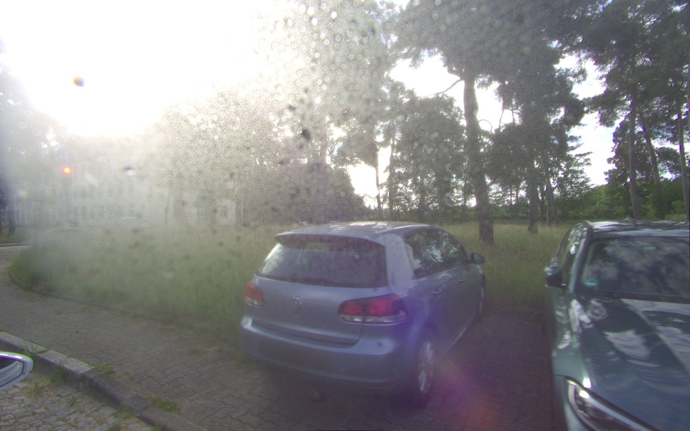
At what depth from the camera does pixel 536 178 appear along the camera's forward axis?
20489 millimetres

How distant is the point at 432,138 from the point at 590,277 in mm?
4211

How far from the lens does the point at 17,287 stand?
7.95 metres

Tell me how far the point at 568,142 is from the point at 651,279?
720 centimetres

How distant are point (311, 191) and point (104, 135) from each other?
38.3 feet

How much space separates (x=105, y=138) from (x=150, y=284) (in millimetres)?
15325

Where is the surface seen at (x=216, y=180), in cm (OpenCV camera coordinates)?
(-992, -304, 2713)

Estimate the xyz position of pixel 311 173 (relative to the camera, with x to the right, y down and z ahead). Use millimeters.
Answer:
(-2098, -2878, 21602)

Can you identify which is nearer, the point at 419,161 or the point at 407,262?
the point at 407,262

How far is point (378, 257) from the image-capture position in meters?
2.75

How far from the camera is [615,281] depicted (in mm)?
3382

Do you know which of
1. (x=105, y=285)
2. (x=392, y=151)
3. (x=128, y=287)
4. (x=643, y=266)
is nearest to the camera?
(x=643, y=266)

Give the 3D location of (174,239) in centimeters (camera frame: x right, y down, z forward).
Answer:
(-339, 34, 702)

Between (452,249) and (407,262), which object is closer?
(407,262)

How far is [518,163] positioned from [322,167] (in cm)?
1558

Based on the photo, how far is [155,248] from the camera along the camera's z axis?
681 cm

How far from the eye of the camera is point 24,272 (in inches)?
339

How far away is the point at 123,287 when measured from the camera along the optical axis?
242 inches

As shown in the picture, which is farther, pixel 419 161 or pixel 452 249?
pixel 419 161

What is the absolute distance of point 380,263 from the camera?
2800mm

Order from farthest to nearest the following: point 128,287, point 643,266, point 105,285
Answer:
1. point 105,285
2. point 128,287
3. point 643,266

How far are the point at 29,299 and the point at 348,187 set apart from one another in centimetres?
1811

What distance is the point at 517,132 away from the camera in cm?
730
